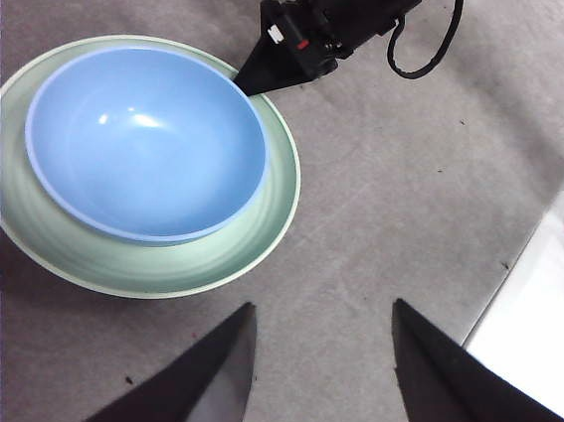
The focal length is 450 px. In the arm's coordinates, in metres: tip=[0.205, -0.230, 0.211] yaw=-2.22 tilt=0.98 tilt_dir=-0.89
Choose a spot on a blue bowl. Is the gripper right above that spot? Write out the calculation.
Blue bowl: at (144, 141)
Spot straight below the gripper: (225, 417)
Error right in the picture: about -0.080 m
Error up in the picture: about 0.165 m
Picture right, in the arm's axes = (cos(yaw), sin(yaw)) = (cos(-2.22), sin(-2.22)) = (-0.605, -0.797)
Picture up, in the arm's axes = (-sin(yaw), cos(yaw)) = (0.797, -0.605)
Move = error right * picture right + error up * picture up = -0.080 * (-0.605, -0.797) + 0.165 * (0.797, -0.605) = (0.180, -0.036) m
Goal = tip + move = (0.205, -0.230) + (0.180, -0.036) = (0.385, -0.266) m
Distance to move = sqrt(0.180^2 + (-0.036)^2) = 0.184 m
Lined up (within 0.02 m)? 0.184 >= 0.02, so no
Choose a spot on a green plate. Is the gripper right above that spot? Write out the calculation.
Green plate: at (270, 216)
Spot straight below the gripper: (225, 417)
Error right in the picture: about 0.010 m
Error up in the picture: about 0.121 m
Picture right, in the arm's axes = (cos(yaw), sin(yaw)) = (cos(-2.22), sin(-2.22)) = (-0.605, -0.797)
Picture up, in the arm's axes = (-sin(yaw), cos(yaw)) = (0.797, -0.605)
Move = error right * picture right + error up * picture up = 0.010 * (-0.605, -0.797) + 0.121 * (0.797, -0.605) = (0.090, -0.081) m
Goal = tip + move = (0.205, -0.230) + (0.090, -0.081) = (0.295, -0.311) m
Distance to move = sqrt(0.090^2 + (-0.081)^2) = 0.121 m
Lined up (within 0.02 m)? 0.121 >= 0.02, so no
